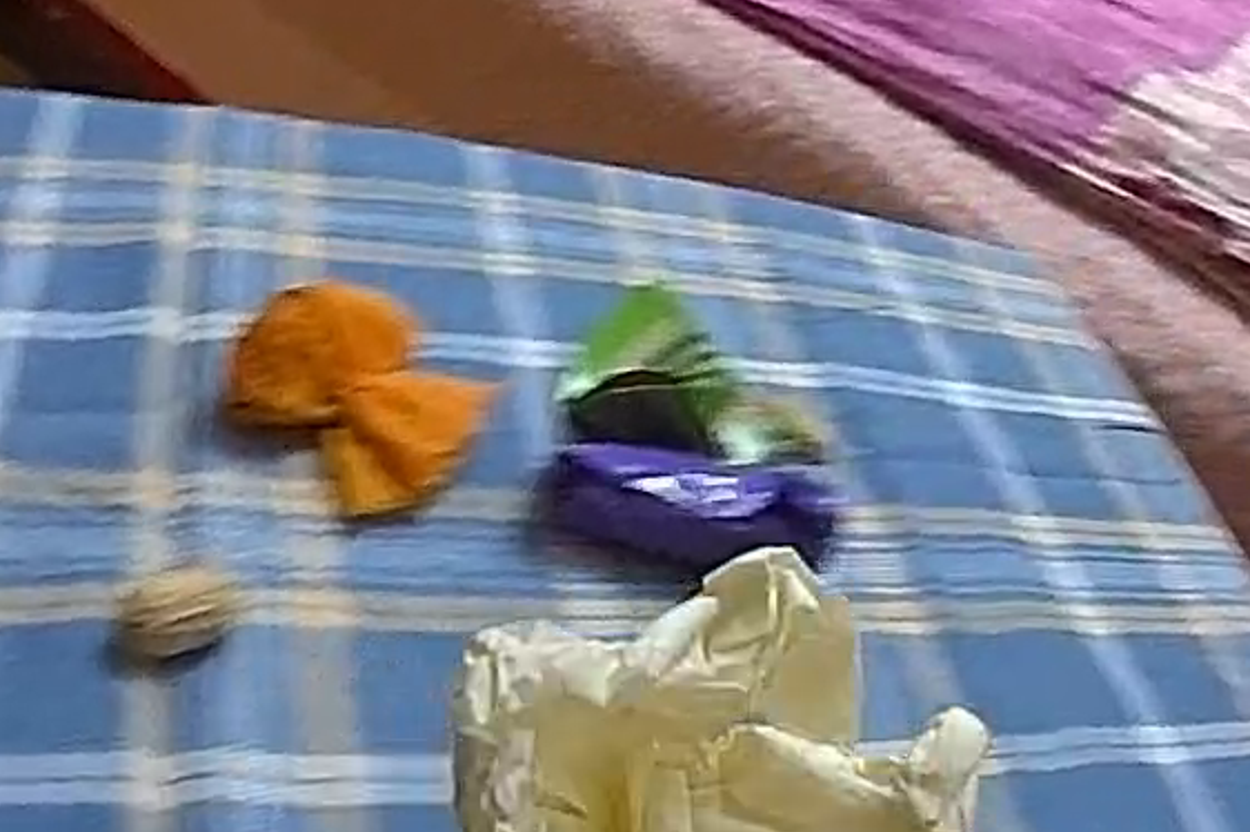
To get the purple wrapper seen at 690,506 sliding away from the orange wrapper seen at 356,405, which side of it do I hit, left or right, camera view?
Left
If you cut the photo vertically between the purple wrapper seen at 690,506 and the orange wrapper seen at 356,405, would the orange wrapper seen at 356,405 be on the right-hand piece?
No
